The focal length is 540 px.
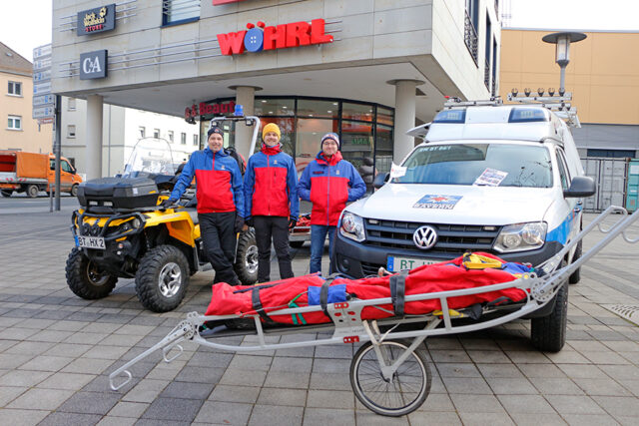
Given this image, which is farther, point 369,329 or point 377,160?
point 377,160

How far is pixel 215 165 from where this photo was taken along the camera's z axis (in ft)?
18.5

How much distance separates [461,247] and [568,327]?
1907 mm

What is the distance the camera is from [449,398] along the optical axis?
3.42m

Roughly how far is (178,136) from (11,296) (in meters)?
46.8

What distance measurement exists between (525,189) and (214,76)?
37.8 ft

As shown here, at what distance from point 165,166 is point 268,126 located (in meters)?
1.85

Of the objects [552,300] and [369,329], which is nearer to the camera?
[369,329]

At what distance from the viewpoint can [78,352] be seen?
4188 millimetres

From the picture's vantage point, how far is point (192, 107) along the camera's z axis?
2041cm

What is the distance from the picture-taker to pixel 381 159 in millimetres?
19141

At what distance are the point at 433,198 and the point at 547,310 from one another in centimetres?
133

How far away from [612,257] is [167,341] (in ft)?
31.3

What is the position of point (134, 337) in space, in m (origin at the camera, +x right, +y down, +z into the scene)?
(-1.57, 1.06, 4.58)

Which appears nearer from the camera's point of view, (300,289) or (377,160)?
(300,289)

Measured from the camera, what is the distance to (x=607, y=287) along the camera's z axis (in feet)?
23.6

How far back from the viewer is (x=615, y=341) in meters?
4.69

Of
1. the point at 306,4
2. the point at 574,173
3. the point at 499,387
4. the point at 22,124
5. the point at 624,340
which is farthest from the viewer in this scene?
the point at 22,124

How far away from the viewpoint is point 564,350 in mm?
4391

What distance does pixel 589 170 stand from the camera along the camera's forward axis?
2395cm

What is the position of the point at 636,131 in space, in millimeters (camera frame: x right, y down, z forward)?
(18314, -4730, 31250)

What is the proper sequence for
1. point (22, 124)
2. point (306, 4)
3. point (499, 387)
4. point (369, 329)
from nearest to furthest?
point (369, 329), point (499, 387), point (306, 4), point (22, 124)

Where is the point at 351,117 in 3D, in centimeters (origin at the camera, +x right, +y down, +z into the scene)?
(110, -326, 1839)
